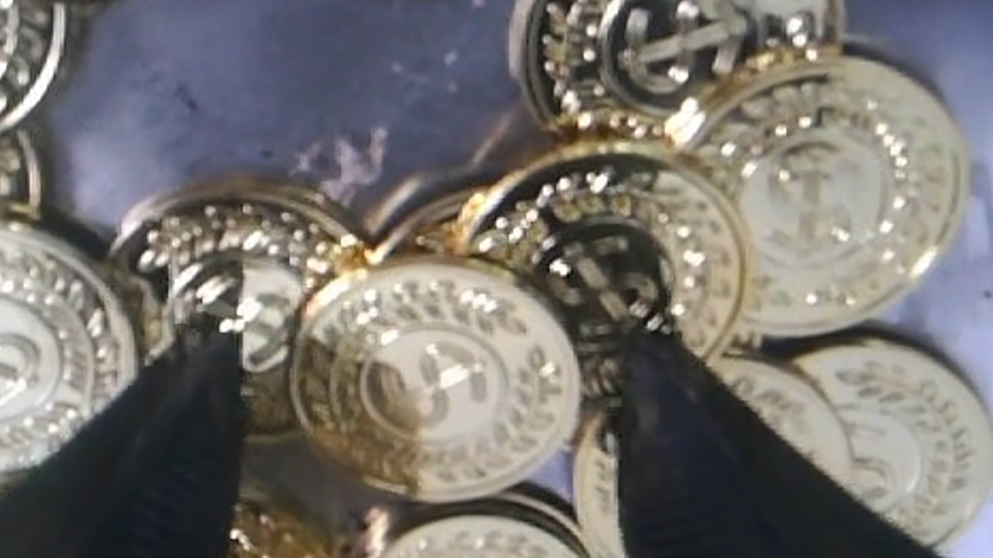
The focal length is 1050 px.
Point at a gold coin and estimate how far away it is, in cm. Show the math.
Location: (840, 158)
Endpoints: (746, 220), (964, 146)
Size in pixels = sqrt((964 - 746)**2 + (220 - 146)**2) = 230 px
Physical size ~ 2.5 cm
Depth = focal length * physical size / size in pixels = 1050 * 2.5 / 230 = 11.4 cm
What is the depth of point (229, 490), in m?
0.112
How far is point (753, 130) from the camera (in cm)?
11.5
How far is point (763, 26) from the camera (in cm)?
11.2
